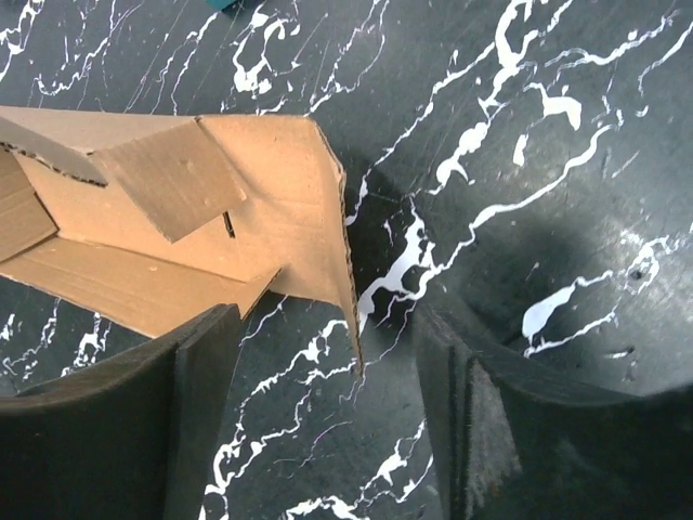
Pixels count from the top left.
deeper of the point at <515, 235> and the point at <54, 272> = The point at <54, 272>.
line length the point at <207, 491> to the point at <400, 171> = 14.3 cm.
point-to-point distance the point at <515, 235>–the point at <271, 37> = 15.4 cm.
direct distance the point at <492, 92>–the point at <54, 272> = 25.9 cm.
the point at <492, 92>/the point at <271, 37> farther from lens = The point at <271, 37>.
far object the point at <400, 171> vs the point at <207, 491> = The point at <400, 171>.
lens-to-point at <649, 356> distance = 15.2 cm.
